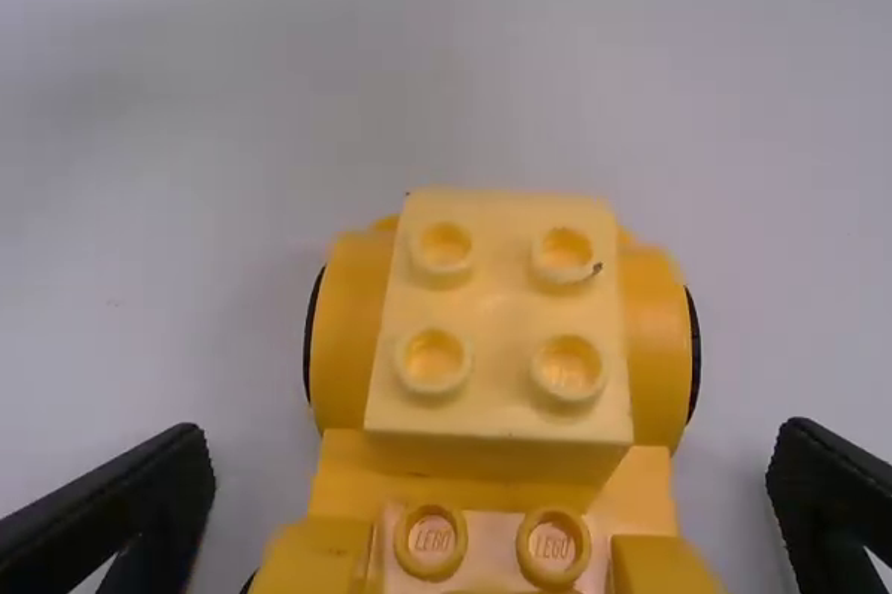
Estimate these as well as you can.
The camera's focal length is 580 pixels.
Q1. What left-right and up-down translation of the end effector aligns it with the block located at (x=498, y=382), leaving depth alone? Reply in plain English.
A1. Needs 0.1 cm right and 2.5 cm up to point at the block located at (x=498, y=382).

